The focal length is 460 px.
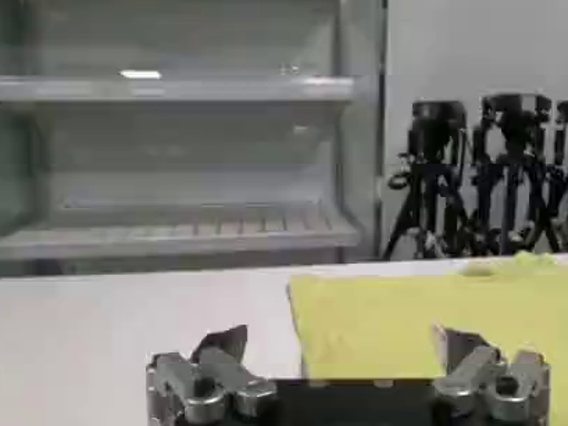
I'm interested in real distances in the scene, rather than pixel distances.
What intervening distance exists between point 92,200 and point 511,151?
1.299 meters

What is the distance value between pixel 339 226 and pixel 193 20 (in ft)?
2.597

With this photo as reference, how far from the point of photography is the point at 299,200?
1515mm

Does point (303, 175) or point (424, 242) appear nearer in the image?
point (424, 242)

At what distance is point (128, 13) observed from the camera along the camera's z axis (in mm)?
1425

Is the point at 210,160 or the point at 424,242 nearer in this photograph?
the point at 424,242

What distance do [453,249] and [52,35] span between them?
4.328ft

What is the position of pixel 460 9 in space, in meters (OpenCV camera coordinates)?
(0.652, -0.752, 1.662)

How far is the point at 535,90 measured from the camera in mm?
1745

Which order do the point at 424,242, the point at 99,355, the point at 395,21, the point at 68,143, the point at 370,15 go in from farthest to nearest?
the point at 395,21, the point at 68,143, the point at 424,242, the point at 370,15, the point at 99,355

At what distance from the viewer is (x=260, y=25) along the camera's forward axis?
146.7cm

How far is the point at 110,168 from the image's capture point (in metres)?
1.460

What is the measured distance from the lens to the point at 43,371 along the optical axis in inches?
17.15

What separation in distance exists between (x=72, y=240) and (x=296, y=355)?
0.859 metres

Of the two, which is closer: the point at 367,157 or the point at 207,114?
the point at 367,157

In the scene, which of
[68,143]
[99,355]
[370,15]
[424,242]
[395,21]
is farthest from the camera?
[395,21]

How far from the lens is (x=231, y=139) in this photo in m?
1.471

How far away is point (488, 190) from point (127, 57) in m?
1.152

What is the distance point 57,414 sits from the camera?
37.1 centimetres

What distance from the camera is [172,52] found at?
1.454 metres

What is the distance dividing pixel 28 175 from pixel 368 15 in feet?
3.502

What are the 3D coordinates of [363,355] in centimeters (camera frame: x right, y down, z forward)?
(8.0, 14.3, 45.0)

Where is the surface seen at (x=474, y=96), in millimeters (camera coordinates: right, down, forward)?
(733, -448, 1725)
